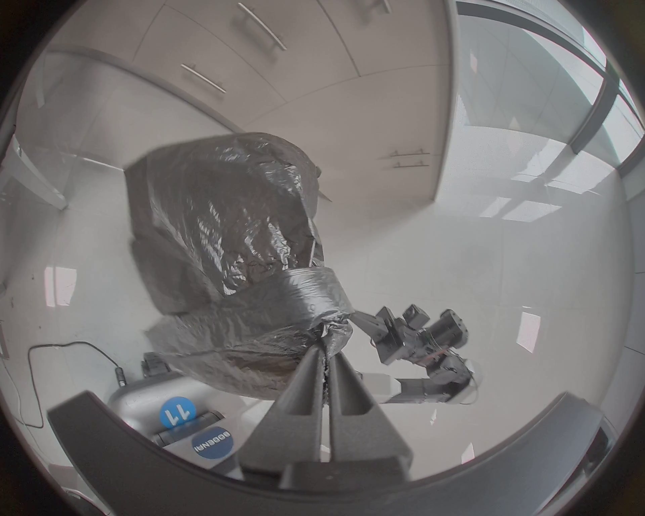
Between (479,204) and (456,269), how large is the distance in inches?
15.59

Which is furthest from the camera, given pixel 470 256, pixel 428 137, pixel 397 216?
pixel 397 216

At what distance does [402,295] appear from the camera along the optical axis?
2.968ft

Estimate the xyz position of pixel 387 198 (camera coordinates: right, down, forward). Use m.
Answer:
(0.396, -0.369, 0.999)

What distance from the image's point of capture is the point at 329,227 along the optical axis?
117.1 cm

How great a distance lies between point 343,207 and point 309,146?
53.3 centimetres

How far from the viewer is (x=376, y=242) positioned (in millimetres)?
1007

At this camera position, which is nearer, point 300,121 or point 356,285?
point 300,121

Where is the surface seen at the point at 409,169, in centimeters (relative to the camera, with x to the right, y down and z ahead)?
(38.3, -39.5, 67.7)

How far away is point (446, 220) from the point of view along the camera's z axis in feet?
2.69

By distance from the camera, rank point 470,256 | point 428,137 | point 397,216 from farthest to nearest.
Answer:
point 397,216 > point 470,256 > point 428,137

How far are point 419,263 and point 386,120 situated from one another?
0.72 meters

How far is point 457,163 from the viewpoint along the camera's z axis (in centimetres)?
78.3

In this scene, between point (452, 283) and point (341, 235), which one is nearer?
point (452, 283)

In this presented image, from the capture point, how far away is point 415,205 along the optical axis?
0.91 metres

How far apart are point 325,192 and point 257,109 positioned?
680mm

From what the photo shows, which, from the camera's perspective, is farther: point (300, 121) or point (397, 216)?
point (397, 216)

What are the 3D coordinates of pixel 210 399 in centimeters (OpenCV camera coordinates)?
(-32.2, 40.5, 35.4)

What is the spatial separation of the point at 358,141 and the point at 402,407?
143.3cm

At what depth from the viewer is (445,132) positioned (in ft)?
1.36

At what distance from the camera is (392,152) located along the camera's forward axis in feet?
1.96

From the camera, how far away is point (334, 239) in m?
1.14

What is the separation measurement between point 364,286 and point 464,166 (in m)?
0.94
